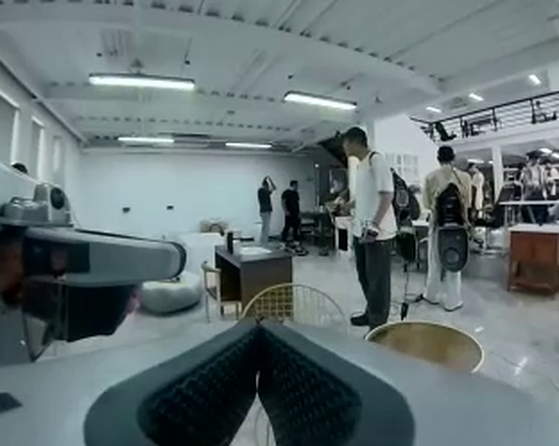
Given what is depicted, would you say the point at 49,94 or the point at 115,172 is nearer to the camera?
the point at 49,94

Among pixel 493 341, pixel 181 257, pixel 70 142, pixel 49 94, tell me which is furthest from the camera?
pixel 70 142

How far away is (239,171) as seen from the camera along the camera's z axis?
5816 mm

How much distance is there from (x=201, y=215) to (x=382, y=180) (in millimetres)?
4235

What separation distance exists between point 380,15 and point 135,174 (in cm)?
496.2

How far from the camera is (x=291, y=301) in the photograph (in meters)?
2.389

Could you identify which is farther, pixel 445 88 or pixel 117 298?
pixel 445 88

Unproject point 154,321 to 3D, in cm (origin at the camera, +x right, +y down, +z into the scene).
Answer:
(-123.9, 102.5, 257.7)

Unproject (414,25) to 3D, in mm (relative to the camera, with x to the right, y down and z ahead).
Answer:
(1405, -1930, 2167)

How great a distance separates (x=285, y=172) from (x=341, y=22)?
13.705 ft

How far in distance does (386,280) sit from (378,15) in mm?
2403

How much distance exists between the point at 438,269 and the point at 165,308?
2957 millimetres

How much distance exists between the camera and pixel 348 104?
373.3 centimetres

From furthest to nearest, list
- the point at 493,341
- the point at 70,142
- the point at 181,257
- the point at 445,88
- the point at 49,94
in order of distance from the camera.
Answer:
the point at 70,142 > the point at 445,88 > the point at 49,94 > the point at 493,341 > the point at 181,257

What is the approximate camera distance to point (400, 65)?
3.037 m

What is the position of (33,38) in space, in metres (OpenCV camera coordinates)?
(-2.462, -1.758, 1.716)

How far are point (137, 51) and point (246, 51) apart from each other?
1.224 metres

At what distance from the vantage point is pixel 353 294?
11.288 feet

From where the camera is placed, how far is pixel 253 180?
596.5 centimetres

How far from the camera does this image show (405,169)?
6.098m

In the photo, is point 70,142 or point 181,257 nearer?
point 181,257

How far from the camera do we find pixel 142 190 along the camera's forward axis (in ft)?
16.603

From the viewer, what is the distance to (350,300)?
327.3 cm
